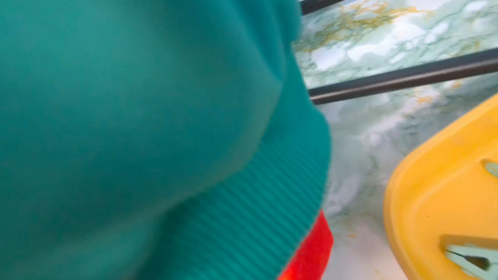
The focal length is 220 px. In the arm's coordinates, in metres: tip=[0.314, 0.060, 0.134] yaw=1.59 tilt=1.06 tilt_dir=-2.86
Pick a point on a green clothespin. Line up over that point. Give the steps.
Green clothespin: at (482, 263)
Where the gripper would land: (332, 265)
Offset right in the image ≈ 0.102 m
Offset up in the image ≈ 0.001 m
Image right, in the arm's axes = (cos(yaw), sin(yaw)) = (cos(1.59), sin(1.59)) = (-0.019, 1.000)
Image up, in the arm's axes = (-sin(yaw), cos(yaw)) = (-1.000, -0.019)
Move = offset right * image right + offset up * image up = 0.102 * (-0.019, 1.000) + 0.001 * (-1.000, -0.019) = (-0.003, 0.102) m
New position = tip + move = (0.314, 0.060) + (-0.003, 0.102) = (0.311, 0.162) m
Distance to move = sqrt((-0.003)^2 + 0.102^2) = 0.102 m
Lined up already (within 0.02 m)? 0.102 >= 0.02, so no
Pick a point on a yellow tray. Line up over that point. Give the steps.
Yellow tray: at (447, 204)
Where the gripper would land: (332, 265)
Offset right in the image ≈ 0.097 m
Offset up in the image ≈ 0.039 m
Image right, in the arm's axes = (cos(yaw), sin(yaw)) = (cos(1.59), sin(1.59)) = (-0.019, 1.000)
Image up, in the arm's axes = (-sin(yaw), cos(yaw)) = (-1.000, -0.019)
Move = offset right * image right + offset up * image up = 0.097 * (-0.019, 1.000) + 0.039 * (-1.000, -0.019) = (-0.041, 0.096) m
New position = tip + move = (0.314, 0.060) + (-0.041, 0.096) = (0.273, 0.156) m
Distance to move = sqrt((-0.041)^2 + 0.096^2) = 0.104 m
Lined up already (within 0.02 m)? 0.104 >= 0.02, so no
